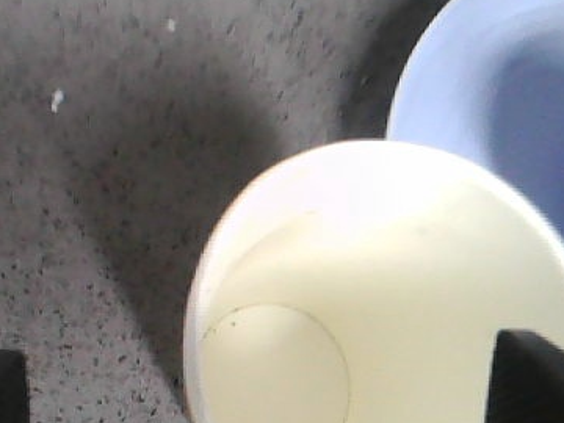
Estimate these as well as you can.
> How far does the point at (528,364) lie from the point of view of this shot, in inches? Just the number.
4.2
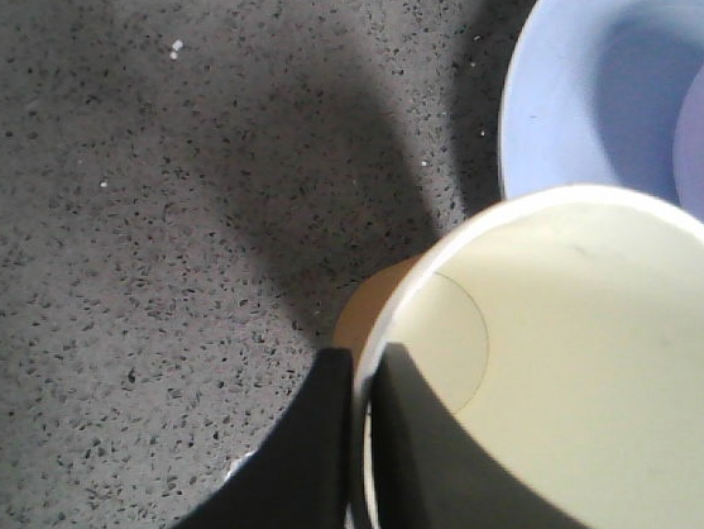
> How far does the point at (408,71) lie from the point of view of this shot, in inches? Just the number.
9.8
